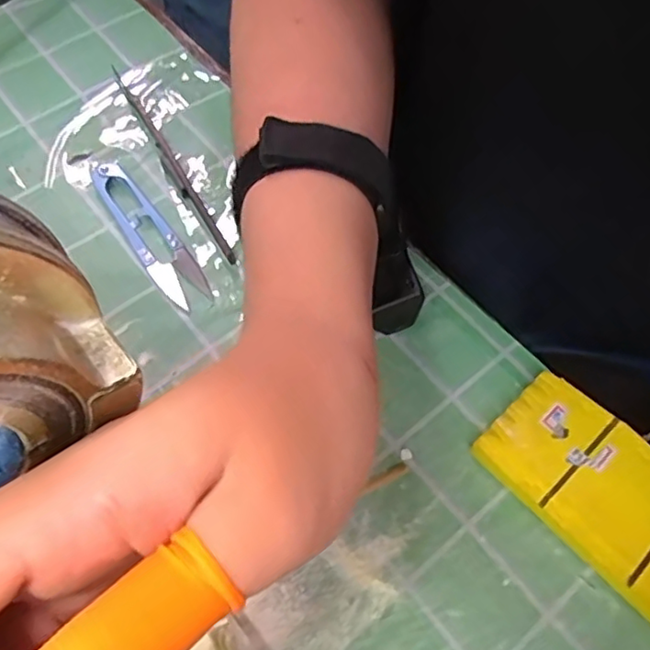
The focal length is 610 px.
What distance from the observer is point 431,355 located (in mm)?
315

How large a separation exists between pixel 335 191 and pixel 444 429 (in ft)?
0.44

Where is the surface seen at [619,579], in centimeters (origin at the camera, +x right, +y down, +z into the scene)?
(12.4, 10.8, 25.8)

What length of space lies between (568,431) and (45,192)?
0.31 meters

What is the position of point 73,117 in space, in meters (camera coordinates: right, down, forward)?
(-0.153, -0.126, 0.372)

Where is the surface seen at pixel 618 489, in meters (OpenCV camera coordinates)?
(0.131, 0.074, 0.274)

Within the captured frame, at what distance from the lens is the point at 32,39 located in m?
0.40

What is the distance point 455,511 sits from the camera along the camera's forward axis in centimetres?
27.7

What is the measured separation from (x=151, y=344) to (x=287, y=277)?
0.13m

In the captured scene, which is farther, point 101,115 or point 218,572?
point 101,115

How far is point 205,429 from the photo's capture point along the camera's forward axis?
0.453 feet

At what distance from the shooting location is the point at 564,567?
0.27m

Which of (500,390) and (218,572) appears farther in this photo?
(500,390)

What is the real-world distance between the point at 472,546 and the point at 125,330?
19.6 cm

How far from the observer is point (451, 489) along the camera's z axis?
282mm

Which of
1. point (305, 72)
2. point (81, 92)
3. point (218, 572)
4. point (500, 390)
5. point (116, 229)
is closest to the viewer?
point (218, 572)

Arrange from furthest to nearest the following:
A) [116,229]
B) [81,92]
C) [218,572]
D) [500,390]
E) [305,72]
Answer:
1. [81,92]
2. [116,229]
3. [500,390]
4. [305,72]
5. [218,572]

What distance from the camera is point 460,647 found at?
253mm

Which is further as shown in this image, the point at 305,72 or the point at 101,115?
the point at 101,115

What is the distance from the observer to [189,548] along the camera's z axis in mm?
130

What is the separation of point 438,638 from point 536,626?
43mm

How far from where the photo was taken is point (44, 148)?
363mm

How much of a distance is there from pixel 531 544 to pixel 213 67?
33.8 centimetres
